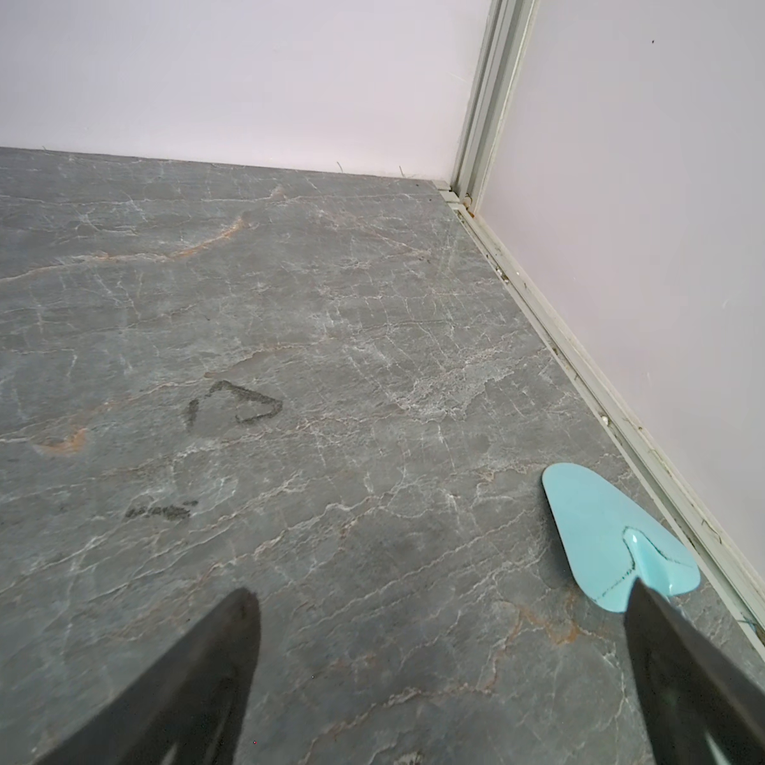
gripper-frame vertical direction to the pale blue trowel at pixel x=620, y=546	down
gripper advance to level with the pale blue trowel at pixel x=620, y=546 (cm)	9.0
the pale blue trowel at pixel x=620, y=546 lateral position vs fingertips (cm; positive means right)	+9.0
